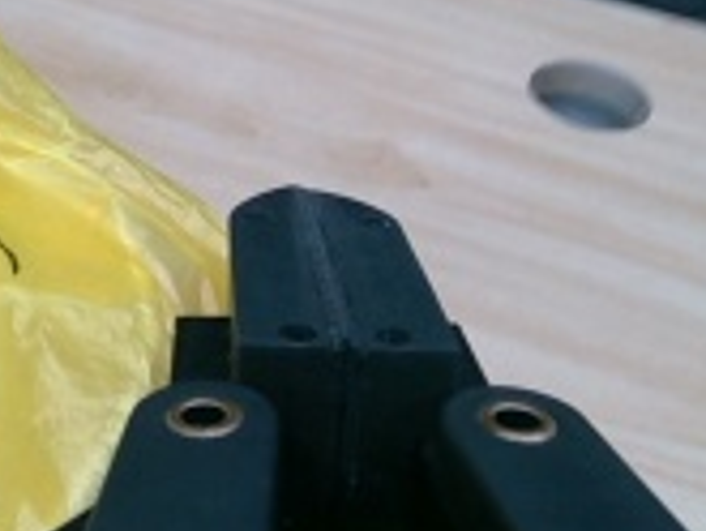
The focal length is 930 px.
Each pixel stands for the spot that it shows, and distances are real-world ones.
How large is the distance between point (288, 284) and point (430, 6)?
373 millimetres

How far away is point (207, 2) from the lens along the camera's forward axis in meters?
0.416

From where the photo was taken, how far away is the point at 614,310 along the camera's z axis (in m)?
0.314

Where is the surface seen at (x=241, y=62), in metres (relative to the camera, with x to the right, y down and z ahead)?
(-0.047, -0.085, 0.385)

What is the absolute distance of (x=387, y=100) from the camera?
0.380 metres

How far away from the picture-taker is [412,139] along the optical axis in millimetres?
364

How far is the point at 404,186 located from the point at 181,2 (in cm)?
15.0

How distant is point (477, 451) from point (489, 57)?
1.192 feet

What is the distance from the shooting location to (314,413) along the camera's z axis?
7.8 cm

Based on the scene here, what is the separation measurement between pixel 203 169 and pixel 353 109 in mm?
71

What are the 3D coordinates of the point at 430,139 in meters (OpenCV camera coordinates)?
(0.029, -0.049, 0.365)

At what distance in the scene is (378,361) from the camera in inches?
3.05

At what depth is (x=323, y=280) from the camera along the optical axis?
90 mm

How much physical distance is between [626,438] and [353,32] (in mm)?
218

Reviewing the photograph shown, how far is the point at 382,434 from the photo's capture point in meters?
0.079

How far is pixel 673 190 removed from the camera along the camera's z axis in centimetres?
36.3

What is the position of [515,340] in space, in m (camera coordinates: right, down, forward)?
(0.049, 0.023, 0.299)

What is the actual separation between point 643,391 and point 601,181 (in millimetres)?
97
